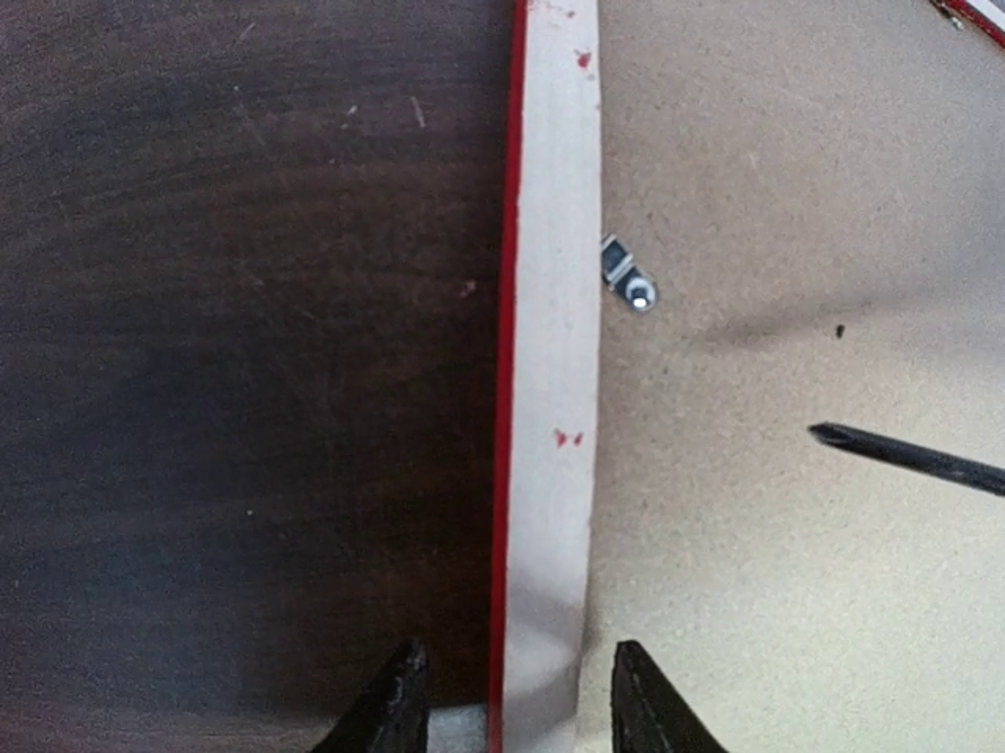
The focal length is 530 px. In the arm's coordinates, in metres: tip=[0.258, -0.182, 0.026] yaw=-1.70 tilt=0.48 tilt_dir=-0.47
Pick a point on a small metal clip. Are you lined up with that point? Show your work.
Small metal clip: pixel (636, 289)
Spot straight below the gripper: (521, 666)
Error right in the picture ≈ 0.023 m
Error up in the picture ≈ 0.074 m
Picture right, in the arm's axes = (cos(yaw), sin(yaw)) = (cos(-1.70), sin(-1.70)) = (-0.129, -0.992)
Picture up, in the arm's axes = (-sin(yaw), cos(yaw)) = (0.992, -0.129)
Move = error right · picture right + error up · picture up = 0.023 · (-0.129, -0.992) + 0.074 · (0.992, -0.129) = (0.070, -0.032) m
Goal = tip + move = (0.258, -0.182) + (0.070, -0.032) = (0.328, -0.214) m
Length of the move = √(0.070² + (-0.032)²) = 0.077 m
Lined up (within 0.02 m)? 0.077 ≥ 0.02, so no
